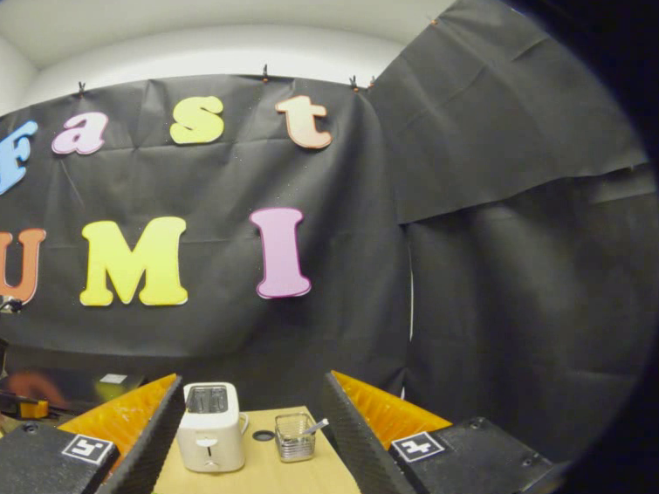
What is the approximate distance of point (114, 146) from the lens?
72.7 cm

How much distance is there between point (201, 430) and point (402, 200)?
960mm

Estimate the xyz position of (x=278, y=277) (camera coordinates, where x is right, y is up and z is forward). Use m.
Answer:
(-0.150, -0.102, 0.825)

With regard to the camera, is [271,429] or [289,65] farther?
[289,65]

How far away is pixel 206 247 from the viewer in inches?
31.07

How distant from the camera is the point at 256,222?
83.8cm

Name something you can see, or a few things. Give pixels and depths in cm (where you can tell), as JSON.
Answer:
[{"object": "oven", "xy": [65, 385]}, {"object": "small wire basket", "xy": [295, 437]}, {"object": "toaster", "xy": [211, 428], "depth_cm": 35.9}]

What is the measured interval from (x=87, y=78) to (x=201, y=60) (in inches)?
21.49

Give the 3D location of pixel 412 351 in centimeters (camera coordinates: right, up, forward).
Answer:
(31.5, -39.3, 89.8)

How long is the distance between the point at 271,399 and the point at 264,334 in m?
0.25

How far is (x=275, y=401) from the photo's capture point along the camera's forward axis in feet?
2.51

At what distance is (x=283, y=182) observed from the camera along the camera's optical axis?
907mm

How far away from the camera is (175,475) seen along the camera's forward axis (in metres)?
0.31

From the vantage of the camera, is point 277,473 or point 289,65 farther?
point 289,65

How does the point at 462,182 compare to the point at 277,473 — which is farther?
the point at 462,182

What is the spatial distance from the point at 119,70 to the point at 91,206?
2.624 ft

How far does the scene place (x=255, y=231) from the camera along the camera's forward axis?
2.758 ft

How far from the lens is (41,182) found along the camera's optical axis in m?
0.58
